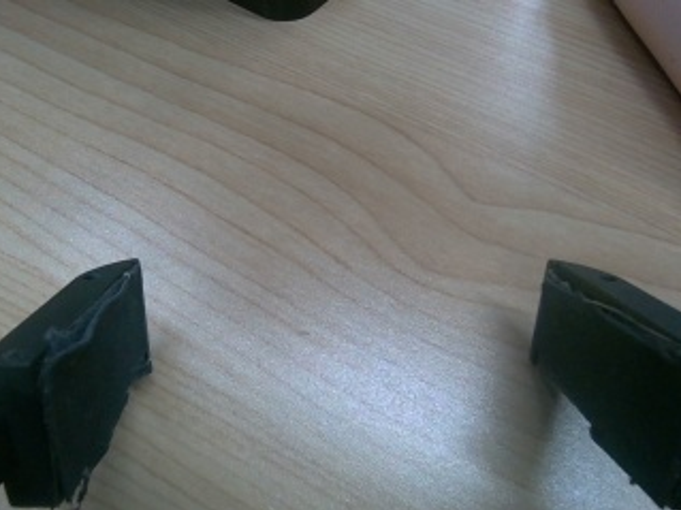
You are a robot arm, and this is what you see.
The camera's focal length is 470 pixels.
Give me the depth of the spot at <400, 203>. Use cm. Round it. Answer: Looks like 12 cm.
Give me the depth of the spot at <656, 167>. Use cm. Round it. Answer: Looks like 13 cm.
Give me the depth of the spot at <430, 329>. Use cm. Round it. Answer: Looks like 11 cm.
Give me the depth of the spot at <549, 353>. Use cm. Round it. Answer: Looks like 9 cm.
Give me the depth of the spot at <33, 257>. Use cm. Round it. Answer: Looks like 11 cm.
